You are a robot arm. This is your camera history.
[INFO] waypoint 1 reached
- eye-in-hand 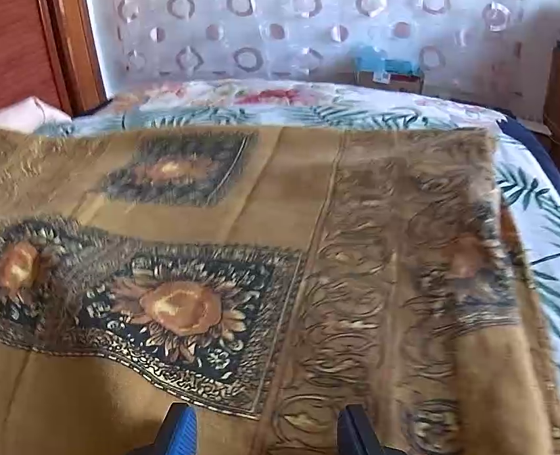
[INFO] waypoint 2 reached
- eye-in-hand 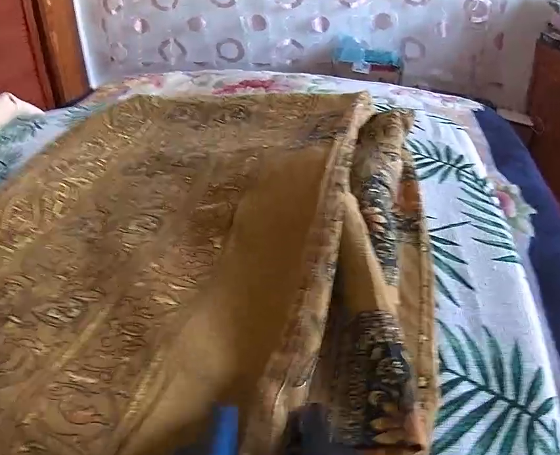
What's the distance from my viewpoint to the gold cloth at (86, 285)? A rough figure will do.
16 centimeters
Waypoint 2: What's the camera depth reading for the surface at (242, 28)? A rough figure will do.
183 centimeters
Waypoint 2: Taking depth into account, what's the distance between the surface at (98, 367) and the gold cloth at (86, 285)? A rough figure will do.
5 centimeters
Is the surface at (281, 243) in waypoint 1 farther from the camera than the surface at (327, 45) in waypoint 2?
no
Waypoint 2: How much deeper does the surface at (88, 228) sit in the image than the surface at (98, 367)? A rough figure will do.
7 centimeters
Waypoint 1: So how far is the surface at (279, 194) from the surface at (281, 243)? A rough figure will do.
5 centimeters
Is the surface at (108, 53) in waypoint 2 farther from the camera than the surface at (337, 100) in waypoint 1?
yes
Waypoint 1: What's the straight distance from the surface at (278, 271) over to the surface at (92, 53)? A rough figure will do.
225 centimeters
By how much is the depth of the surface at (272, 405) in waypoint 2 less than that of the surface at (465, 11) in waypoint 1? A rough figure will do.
143 centimeters
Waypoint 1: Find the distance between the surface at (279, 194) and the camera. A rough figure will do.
25 centimeters
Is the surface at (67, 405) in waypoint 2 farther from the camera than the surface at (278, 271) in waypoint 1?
no
